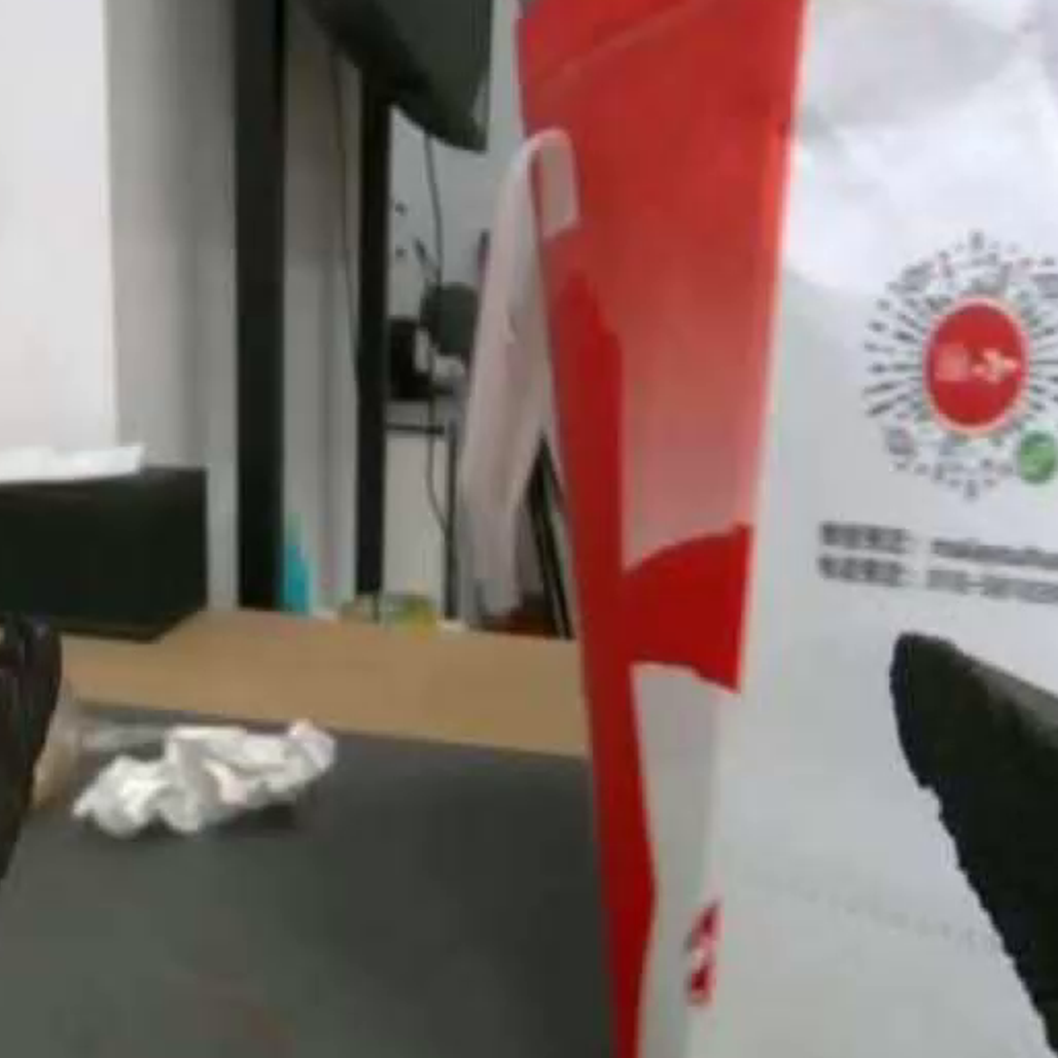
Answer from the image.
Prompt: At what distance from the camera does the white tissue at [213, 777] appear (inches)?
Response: Looks like 19.8 in.

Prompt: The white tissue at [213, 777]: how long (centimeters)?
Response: Roughly 12.5 cm at its longest.

